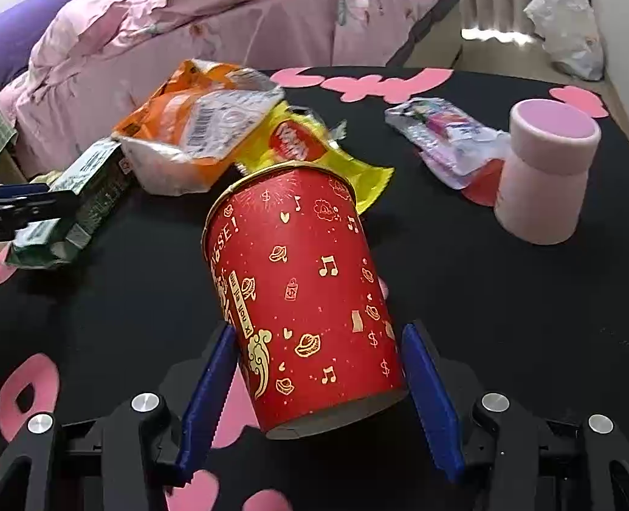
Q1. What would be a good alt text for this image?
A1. A robot gripper with blue fingertips around a red and gold paper cup over a black table with snack packages.

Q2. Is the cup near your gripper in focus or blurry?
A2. Mostly sharp and in focus

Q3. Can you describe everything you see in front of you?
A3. A red paper cup with gold designs is tilted between my blue-tipped gripper fingers, above a black table with pink shapes on it. Around it are orange, yellow and green packages, a clear colorful packet and a pale pink cylindrical container. Behind the table there is pink bedding, and a white plastic bag sits in the far corner.

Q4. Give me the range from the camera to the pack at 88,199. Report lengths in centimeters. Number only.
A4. 25.0

